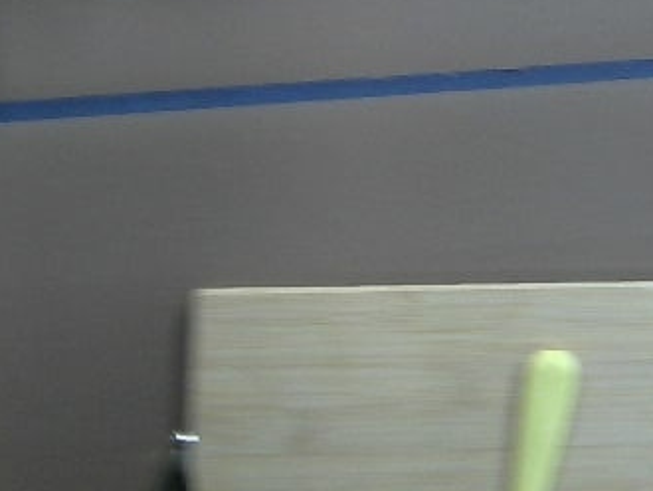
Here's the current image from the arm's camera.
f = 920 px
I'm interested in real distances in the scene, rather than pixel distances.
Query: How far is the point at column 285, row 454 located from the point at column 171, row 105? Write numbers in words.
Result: seventeen centimetres
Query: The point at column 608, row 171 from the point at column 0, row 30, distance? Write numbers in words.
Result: thirty centimetres
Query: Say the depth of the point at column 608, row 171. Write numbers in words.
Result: forty-five centimetres
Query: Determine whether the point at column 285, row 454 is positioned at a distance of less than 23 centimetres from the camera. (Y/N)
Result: N
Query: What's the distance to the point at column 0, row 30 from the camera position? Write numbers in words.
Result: forty-two centimetres
